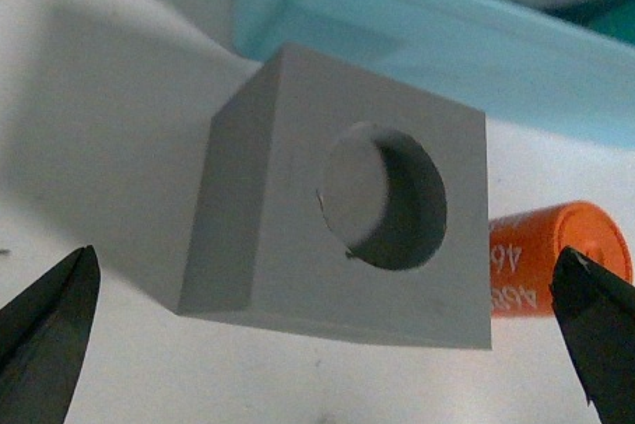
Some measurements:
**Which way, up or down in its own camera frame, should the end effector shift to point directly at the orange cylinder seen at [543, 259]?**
down

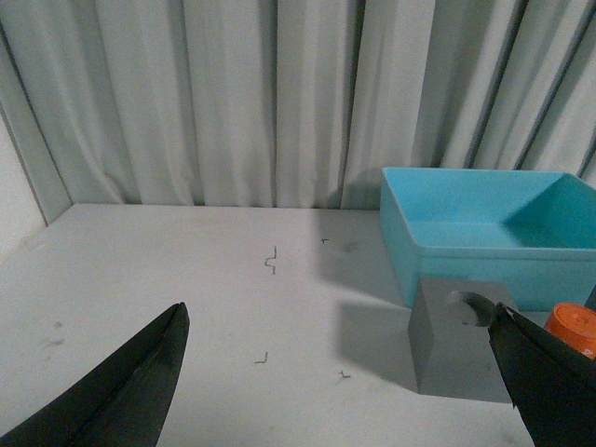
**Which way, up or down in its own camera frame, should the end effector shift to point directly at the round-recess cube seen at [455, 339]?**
down

